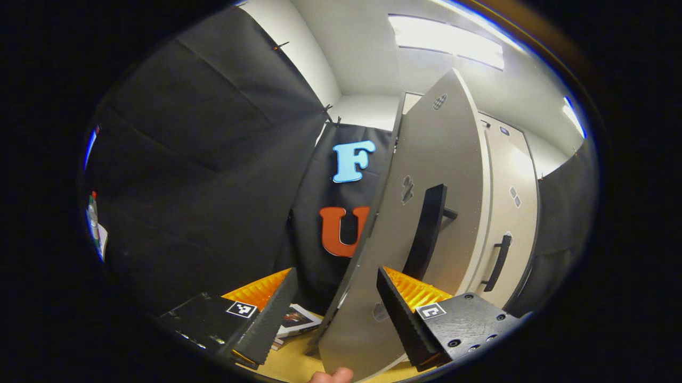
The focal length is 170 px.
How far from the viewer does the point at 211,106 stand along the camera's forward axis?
16.70 inches

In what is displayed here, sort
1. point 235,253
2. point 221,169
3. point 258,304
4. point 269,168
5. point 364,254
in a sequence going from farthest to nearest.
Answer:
point 269,168, point 235,253, point 221,169, point 364,254, point 258,304

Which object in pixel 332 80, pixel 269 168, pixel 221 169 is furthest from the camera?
pixel 332 80

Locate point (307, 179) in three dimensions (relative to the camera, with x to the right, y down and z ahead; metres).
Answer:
(-0.209, -0.106, 1.086)

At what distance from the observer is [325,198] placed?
1037 mm

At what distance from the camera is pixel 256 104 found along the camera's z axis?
62.5 centimetres

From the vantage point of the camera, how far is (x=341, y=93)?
7.598 ft

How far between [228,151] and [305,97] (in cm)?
66.3

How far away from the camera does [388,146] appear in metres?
1.147

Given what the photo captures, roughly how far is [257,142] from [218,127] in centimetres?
23.2

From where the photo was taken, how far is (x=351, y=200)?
1.022 m

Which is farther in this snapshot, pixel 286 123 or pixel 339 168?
pixel 339 168

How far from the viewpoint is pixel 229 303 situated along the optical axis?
63 mm

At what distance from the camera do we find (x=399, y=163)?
1.165ft

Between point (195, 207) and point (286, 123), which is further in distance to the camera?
point (286, 123)

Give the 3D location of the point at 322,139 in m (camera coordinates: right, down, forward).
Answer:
(-0.133, -0.472, 1.237)

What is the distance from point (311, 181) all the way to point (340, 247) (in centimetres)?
49.6

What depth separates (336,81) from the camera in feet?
6.711

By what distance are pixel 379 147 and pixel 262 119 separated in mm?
803

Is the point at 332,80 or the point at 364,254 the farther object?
the point at 332,80

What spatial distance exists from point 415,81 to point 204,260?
2860mm

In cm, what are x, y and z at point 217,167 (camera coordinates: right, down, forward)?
(-50.2, -12.4, 55.7)

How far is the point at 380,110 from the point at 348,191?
5.385 feet
